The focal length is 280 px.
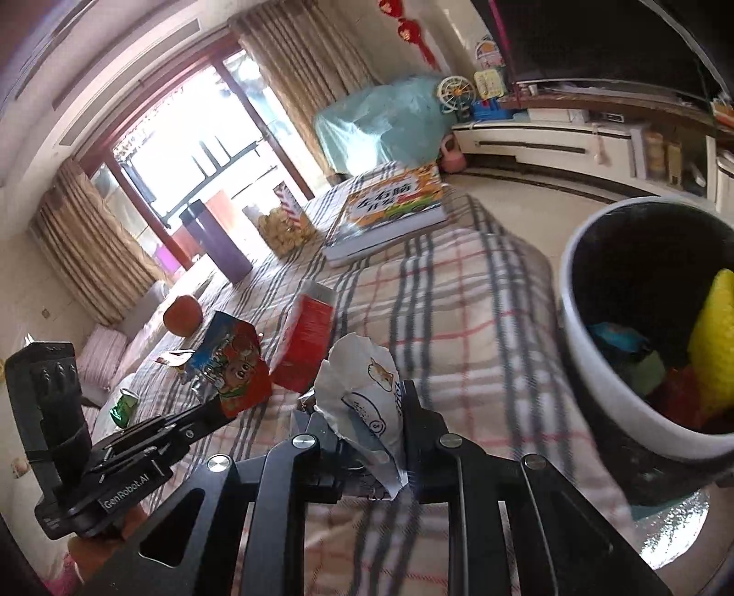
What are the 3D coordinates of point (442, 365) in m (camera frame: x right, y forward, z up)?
(0.043, 0.170, -0.031)

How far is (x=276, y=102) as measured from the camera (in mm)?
1857

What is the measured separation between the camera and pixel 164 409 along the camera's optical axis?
33.2 cm

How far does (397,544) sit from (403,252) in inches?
9.99

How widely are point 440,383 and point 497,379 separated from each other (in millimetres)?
35

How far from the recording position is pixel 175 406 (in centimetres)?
32.1

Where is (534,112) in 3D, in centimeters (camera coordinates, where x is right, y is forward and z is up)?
(77.4, 92.9, 97.4)

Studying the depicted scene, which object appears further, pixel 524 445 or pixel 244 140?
pixel 244 140

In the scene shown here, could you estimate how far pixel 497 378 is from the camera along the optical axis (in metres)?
0.142

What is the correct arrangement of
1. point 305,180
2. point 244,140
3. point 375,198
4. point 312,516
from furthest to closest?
1. point 244,140
2. point 305,180
3. point 375,198
4. point 312,516

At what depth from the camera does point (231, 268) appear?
0.529 m

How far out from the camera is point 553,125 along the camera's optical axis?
867mm

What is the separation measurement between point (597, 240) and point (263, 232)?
0.486m

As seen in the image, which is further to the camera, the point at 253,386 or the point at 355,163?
the point at 355,163

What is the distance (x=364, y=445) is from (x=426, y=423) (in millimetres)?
22

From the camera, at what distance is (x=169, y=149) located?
2.453 m

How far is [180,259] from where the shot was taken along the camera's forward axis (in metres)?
2.211
